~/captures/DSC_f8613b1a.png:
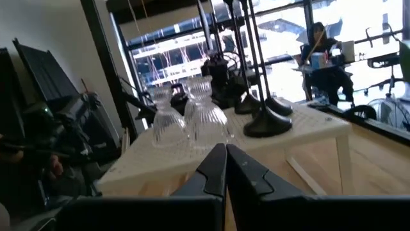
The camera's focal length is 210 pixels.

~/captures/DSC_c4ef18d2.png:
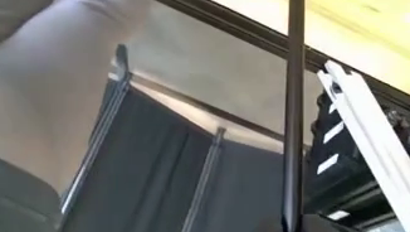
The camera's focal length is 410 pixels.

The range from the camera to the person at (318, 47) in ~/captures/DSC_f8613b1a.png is 8.1 feet.
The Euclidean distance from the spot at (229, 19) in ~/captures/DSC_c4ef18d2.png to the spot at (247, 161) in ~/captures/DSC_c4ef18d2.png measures 6.0 feet.
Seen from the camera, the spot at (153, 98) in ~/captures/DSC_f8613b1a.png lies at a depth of 1.1 feet.
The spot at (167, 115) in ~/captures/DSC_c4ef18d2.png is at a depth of 6.6 feet.
